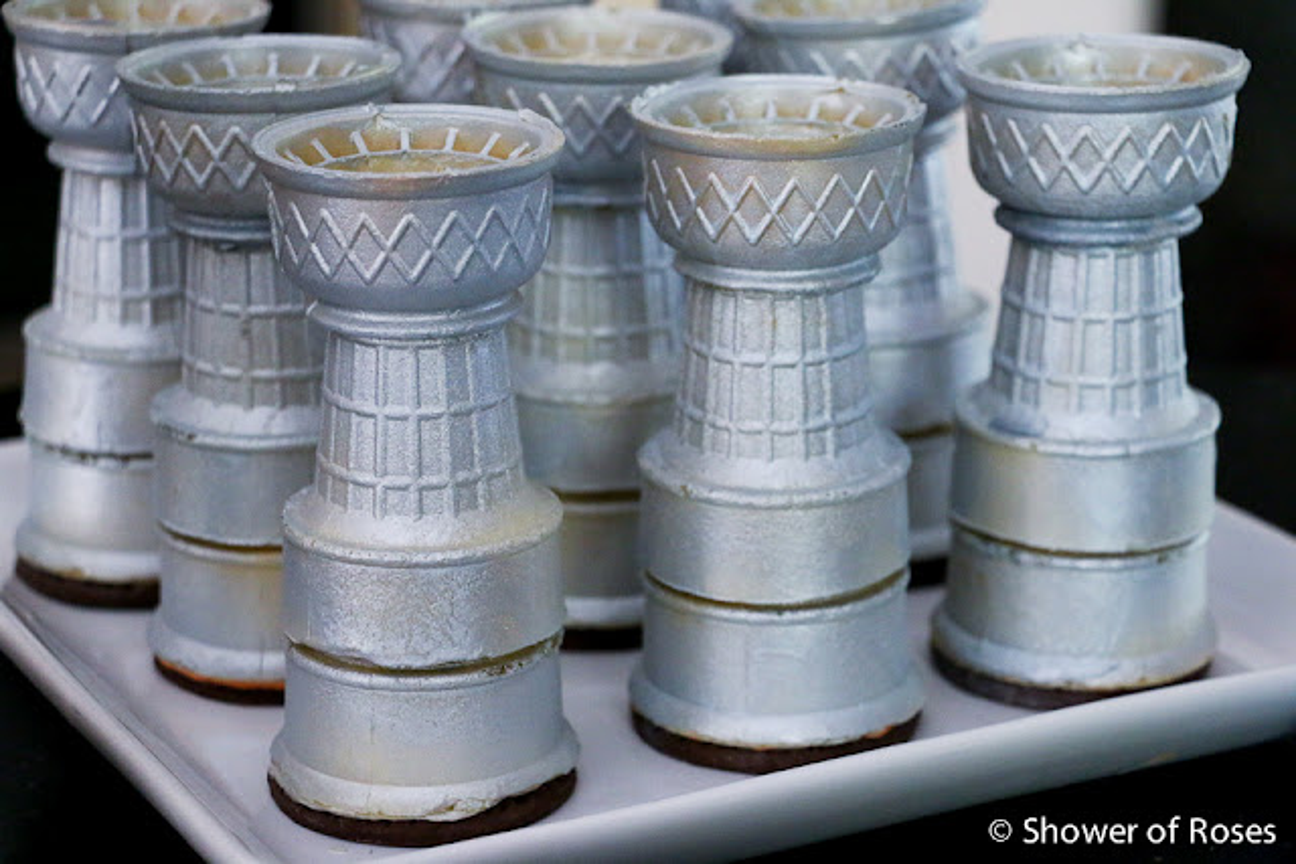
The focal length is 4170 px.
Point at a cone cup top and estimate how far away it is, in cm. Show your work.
Pixel: (412, 203)
Edge pixels: (270, 203), (549, 199)
Size in pixels = sqrt((549 - 270)^2 + (203 - 199)^2) = 279 px
True size: about 4.7 cm
Distance from the camera = focal length * true size / size in pixels = 4170 * 4.7 / 279 = 70.2 cm
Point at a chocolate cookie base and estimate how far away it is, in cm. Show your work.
Pixel: (426, 828)
Edge pixels: (292, 820), (568, 796)
Size in pixels = sqrt((568 - 292)^2 + (820 - 796)^2) = 277 px
True size: about 4.9 cm
Distance from the camera = focal length * true size / size in pixels = 4170 * 4.9 / 277 = 73.8 cm
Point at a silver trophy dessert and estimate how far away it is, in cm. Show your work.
Pixel: (418, 482)
Edge pixels: (412, 106), (424, 840)
Size in pixels = sqrt((424 - 412)^2 + (840 - 106)^2) = 734 px
True size: about 12.8 cm
Distance from the camera = focal length * true size / size in pixels = 4170 * 12.8 / 734 = 72.7 cm
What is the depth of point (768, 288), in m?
0.739
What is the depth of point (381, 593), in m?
0.724
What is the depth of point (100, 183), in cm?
82.5
